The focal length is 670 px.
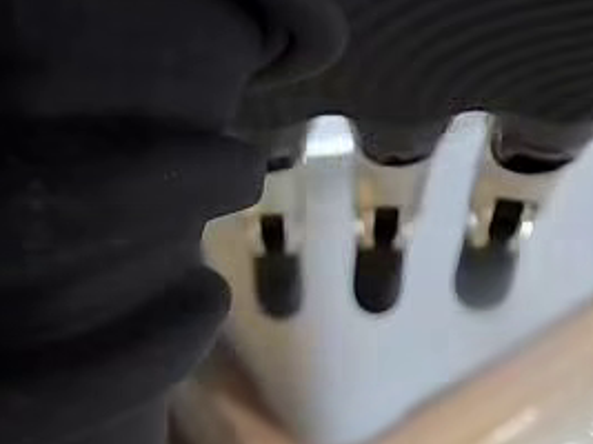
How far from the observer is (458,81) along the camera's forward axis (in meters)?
0.091

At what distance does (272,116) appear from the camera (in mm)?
102

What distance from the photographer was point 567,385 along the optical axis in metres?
0.599

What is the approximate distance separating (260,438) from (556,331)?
24.9 centimetres

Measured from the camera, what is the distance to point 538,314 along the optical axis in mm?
478

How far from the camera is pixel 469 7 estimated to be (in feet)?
0.266

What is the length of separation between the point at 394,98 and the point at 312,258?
0.668 ft

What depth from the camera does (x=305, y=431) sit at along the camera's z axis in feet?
1.376

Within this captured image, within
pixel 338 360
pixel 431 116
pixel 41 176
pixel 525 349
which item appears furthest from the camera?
pixel 525 349

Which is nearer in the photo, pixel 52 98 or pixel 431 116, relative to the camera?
pixel 52 98

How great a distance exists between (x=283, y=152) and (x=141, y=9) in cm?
6.8

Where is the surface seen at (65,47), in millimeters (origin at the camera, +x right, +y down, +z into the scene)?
(-17, -13, 54)

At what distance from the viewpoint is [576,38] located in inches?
3.31

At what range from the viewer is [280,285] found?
173 millimetres

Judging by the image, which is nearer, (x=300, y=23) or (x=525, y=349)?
(x=300, y=23)

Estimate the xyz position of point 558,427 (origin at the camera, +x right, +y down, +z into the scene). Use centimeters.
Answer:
(25.6, 19.8, 62.8)

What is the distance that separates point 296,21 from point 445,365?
40.0cm

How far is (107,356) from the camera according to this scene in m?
0.061

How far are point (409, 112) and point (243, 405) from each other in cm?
38.1

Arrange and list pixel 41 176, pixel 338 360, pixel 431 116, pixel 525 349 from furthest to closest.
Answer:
pixel 525 349 → pixel 338 360 → pixel 431 116 → pixel 41 176

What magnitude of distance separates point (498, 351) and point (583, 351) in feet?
0.472

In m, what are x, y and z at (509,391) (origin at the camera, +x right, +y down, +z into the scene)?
(0.175, 0.137, 0.533)

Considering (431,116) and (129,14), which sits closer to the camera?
(129,14)
